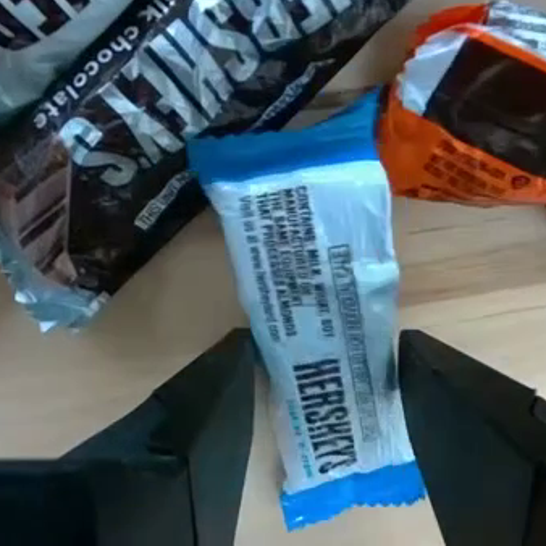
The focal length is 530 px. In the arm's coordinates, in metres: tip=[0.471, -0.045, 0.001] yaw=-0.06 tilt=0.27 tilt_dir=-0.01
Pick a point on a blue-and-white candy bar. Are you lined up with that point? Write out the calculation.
Blue-and-white candy bar: pixel (317, 310)
Where the gripper would land: (329, 351)
Offset right in the image ≈ -0.007 m
Offset up in the image ≈ 0.015 m
Image right, in the arm's axes = (cos(yaw), sin(yaw)) = (cos(-0.06), sin(-0.06)) = (0.998, -0.060)
Image up, in the arm's axes = (-sin(yaw), cos(yaw)) = (0.060, 0.998)
Move = offset right * image right + offset up * image up = -0.007 * (0.998, -0.060) + 0.015 * (0.060, 0.998) = (-0.006, 0.015) m
Target = tip + move = (0.471, -0.045) + (-0.006, 0.015) = (0.465, -0.030) m
Length of the move = sqrt((-0.006)^2 + 0.015^2) = 0.016 m
Lined up (within 0.02 m)? 0.016 < 0.02, so yes
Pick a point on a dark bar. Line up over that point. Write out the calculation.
Dark bar: pixel (123, 118)
Where the gripper would land: (329, 351)
Offset right in the image ≈ -0.037 m
Offset up in the image ≈ 0.048 m
Image right, in the arm's axes = (cos(yaw), sin(yaw)) = (cos(-0.06), sin(-0.06)) = (0.998, -0.060)
Image up, in the arm's axes = (-sin(yaw), cos(yaw)) = (0.060, 0.998)
Move = offset right * image right + offset up * image up = -0.037 * (0.998, -0.060) + 0.048 * (0.060, 0.998) = (-0.034, 0.050) m
Target = tip + move = (0.471, -0.045) + (-0.034, 0.050) = (0.437, 0.005) m
Length of the move = sqrt((-0.034)^2 + 0.050^2) = 0.060 m
Lined up to begin with (within 0.02 m)? 0.060 >= 0.02, so no
